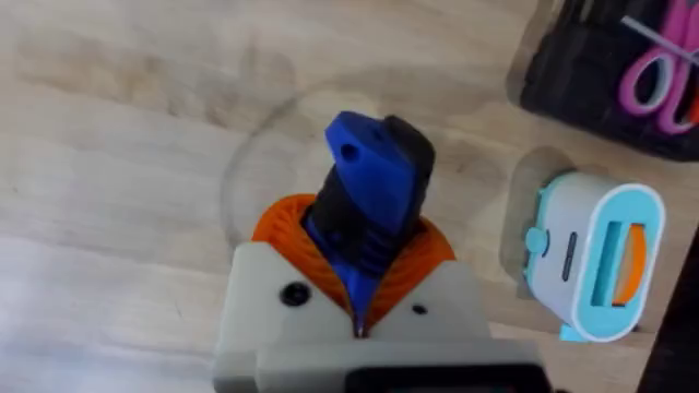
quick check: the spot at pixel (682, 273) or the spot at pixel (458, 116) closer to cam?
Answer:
the spot at pixel (458, 116)
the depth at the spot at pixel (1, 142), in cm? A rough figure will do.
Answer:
34 cm
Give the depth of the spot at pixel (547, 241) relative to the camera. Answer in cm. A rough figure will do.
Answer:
37 cm
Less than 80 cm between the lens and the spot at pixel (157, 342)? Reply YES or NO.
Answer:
YES
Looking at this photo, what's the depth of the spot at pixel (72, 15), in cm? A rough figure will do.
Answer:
33 cm
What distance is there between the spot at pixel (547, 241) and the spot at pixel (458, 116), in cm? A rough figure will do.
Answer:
14 cm
